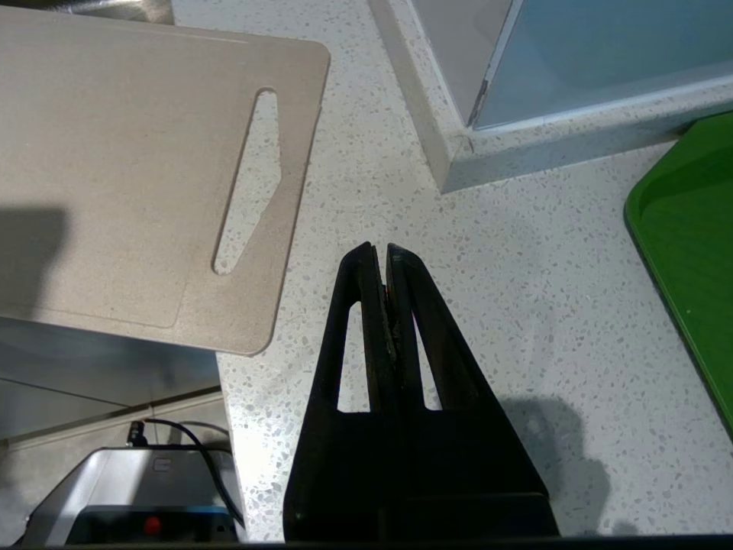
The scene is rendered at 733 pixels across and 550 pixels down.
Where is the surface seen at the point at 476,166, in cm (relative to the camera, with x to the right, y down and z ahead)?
(7.1, -7.2, 32.7)

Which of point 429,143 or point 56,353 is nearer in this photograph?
point 429,143

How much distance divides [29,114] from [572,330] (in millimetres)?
425

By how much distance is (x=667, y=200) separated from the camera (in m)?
0.35

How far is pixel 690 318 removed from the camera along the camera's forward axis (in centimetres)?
32.3

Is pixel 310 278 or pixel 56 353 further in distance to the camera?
pixel 56 353

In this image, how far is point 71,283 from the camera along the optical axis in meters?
0.31

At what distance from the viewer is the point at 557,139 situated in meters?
0.33

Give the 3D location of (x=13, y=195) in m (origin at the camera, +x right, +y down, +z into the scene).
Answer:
(-0.256, -0.058, 0.335)

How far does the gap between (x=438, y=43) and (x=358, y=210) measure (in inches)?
4.75

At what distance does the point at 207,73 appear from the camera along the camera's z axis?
0.38 metres

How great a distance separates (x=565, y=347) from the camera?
0.32m

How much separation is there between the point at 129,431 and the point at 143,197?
0.89m

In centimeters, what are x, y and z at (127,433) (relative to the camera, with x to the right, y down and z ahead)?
(-55.7, 36.8, 109.1)

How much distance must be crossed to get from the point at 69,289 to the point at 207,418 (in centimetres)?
79.9

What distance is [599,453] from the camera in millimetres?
295

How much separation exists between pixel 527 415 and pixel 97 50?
0.42 metres

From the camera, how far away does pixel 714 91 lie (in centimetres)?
33.4

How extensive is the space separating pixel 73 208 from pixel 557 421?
1.158 feet

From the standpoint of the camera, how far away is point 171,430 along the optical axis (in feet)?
3.37

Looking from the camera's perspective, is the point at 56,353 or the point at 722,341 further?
the point at 56,353
